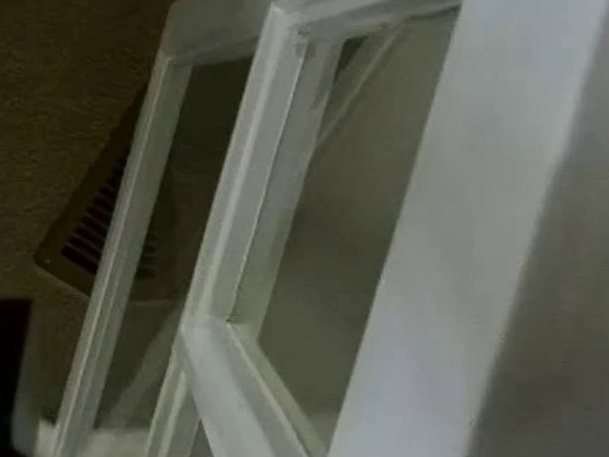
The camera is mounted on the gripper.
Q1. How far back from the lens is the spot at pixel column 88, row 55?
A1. Roughly 108.4 cm.

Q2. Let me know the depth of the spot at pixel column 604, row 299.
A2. I'd say 13.4 cm.

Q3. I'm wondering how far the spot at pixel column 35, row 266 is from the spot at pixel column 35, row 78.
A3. My estimate is 20.7 cm.

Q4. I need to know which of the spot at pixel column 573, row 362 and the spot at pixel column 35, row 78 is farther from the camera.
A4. My answer is the spot at pixel column 35, row 78.

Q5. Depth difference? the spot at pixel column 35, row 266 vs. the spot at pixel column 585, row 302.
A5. Around 97.1 cm deeper.

